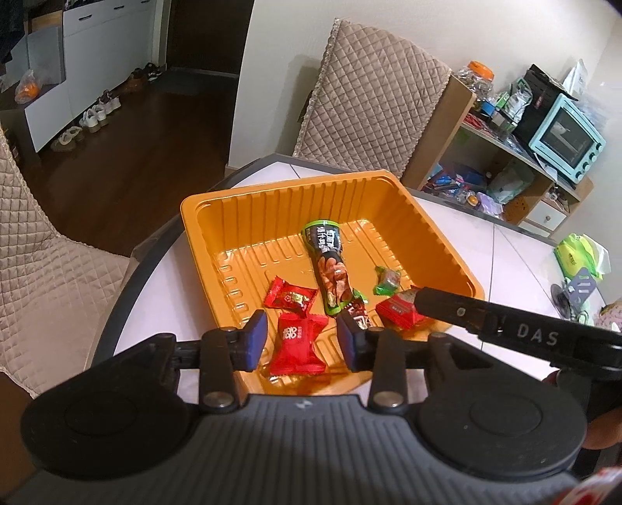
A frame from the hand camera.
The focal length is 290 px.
Query: How far from the camera would you say the spot at (92,290) is, in m? A rough figure will do. Number only.
Result: 0.5
Query: So which is further, the spot at (543,241) or the spot at (222,148)?
Result: spot at (222,148)
Query: What distance is the spot at (106,239) from the camera at, in m? A rough figure will do. Number only.
Result: 1.1
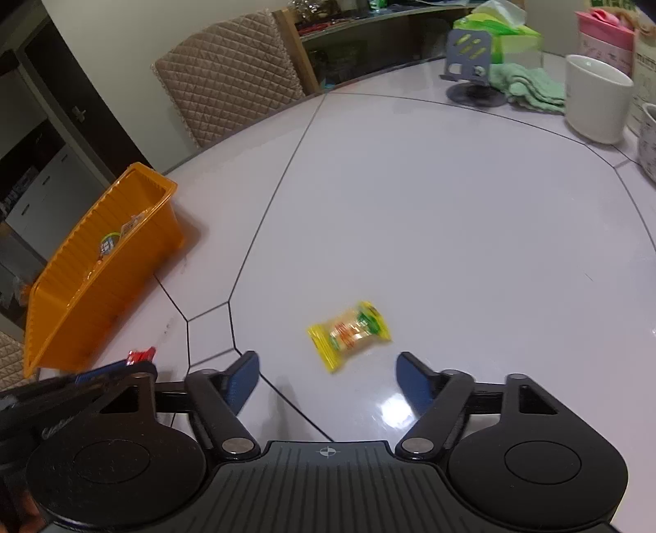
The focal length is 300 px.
Query: How far from the camera would you say the spot at (139,266) is, in m? A rough figure will do. Number only.
Result: 0.3
Query: So which is further, the spot at (552,115) or the spot at (219,407)?
Result: spot at (552,115)
Query: What distance is the spot at (148,292) from the camera at, in m? A rough figure will do. Number only.
Result: 0.3
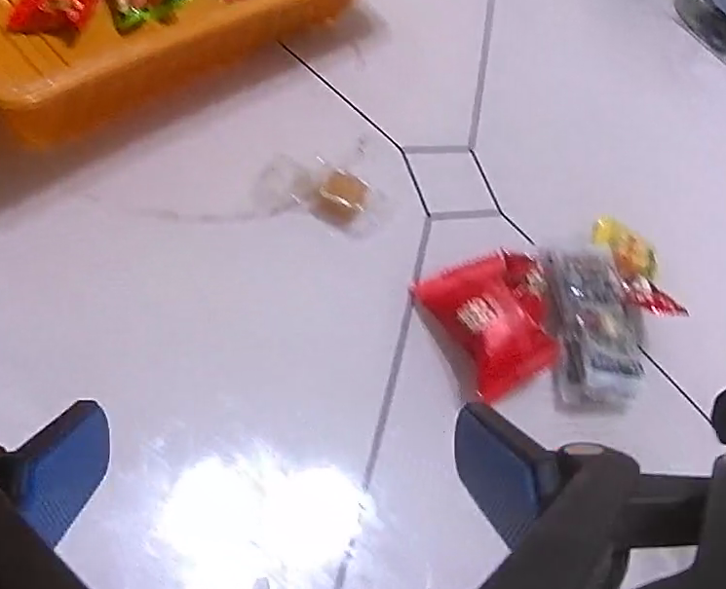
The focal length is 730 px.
Query: How far from the camera would you say the spot at (416,411) is, in m? A rough figure will do. Number only.
Result: 0.3
Query: So which is further, the spot at (496,6) or the spot at (118,343)?
Result: spot at (496,6)
Query: What distance is the spot at (95,7) from the camera at, in m? A rough figure will do. Number only.
Result: 0.4
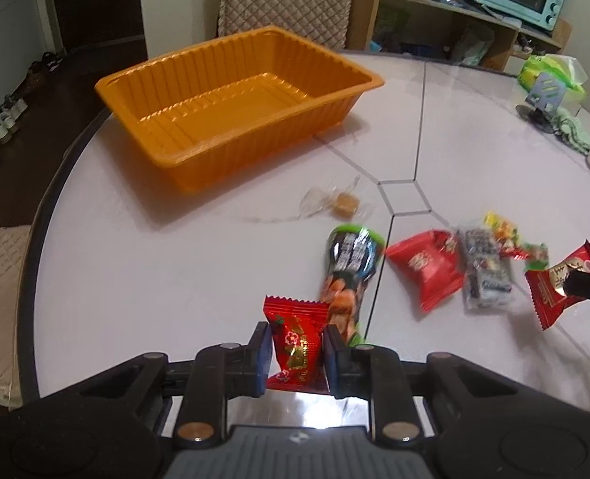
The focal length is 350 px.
Query: How far from the camera would you say the spot at (373,366) is, in m? A rough figure will do. Number only.
Result: 0.1
Query: So which is further, the spot at (563,364) or the spot at (317,336)?
Result: spot at (563,364)
Query: What distance is the spot at (73,6) from the camera at, in m? A rough figure will do. Number only.
Result: 1.9
